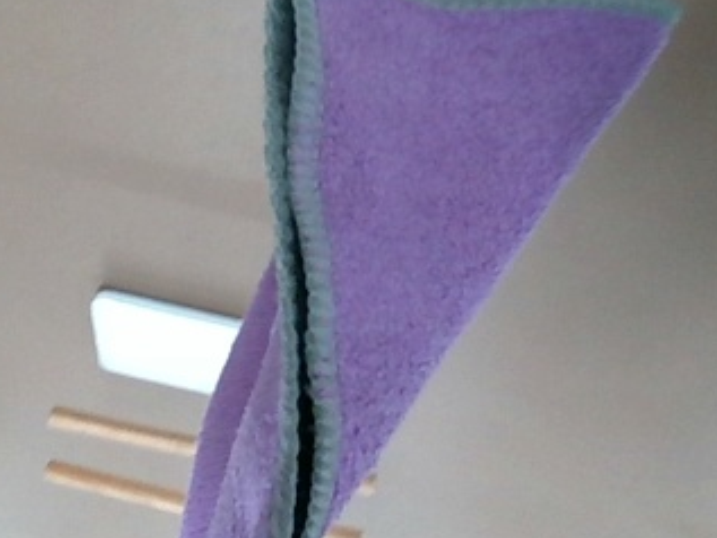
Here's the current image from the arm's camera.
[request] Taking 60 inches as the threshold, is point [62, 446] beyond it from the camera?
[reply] No.
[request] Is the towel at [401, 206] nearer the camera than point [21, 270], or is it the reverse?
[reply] towel at [401, 206]
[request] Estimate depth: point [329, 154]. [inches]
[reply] 6.8
